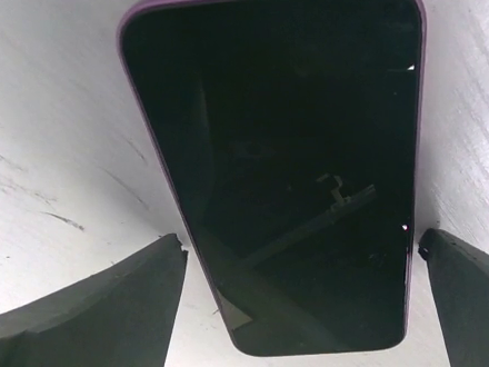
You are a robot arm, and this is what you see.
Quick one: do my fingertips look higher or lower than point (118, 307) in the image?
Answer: higher
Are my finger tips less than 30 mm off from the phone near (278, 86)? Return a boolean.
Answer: false
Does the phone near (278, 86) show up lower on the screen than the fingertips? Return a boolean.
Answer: false
